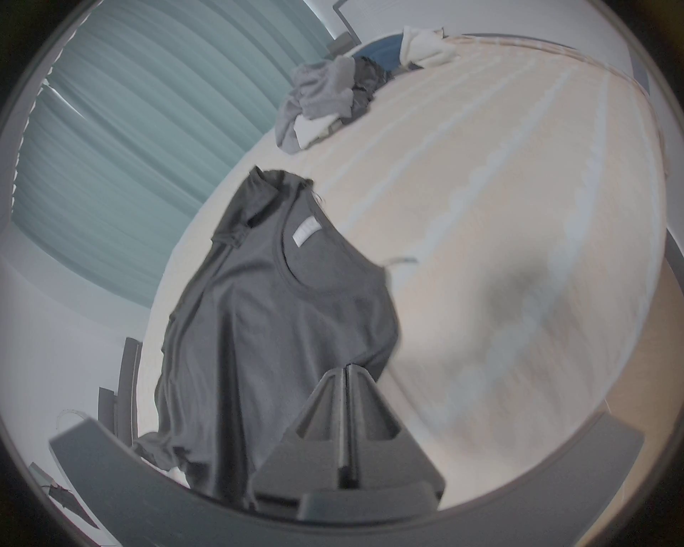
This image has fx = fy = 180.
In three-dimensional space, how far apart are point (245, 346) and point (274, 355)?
1.9 in
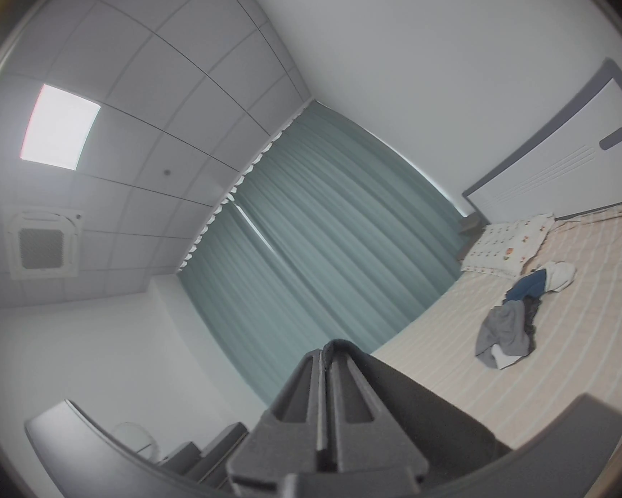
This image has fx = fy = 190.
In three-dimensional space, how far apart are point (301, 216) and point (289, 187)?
15.0 in
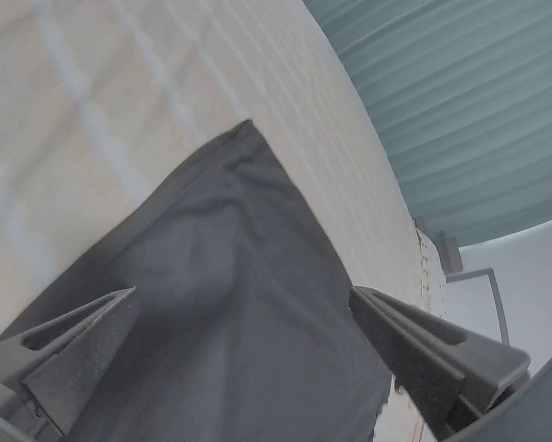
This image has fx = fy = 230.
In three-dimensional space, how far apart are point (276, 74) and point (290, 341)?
14.8 in
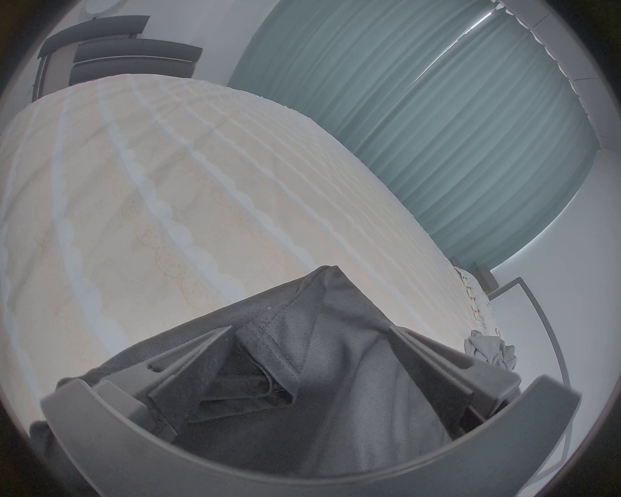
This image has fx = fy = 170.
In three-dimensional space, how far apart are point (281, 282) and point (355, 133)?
56.8 in
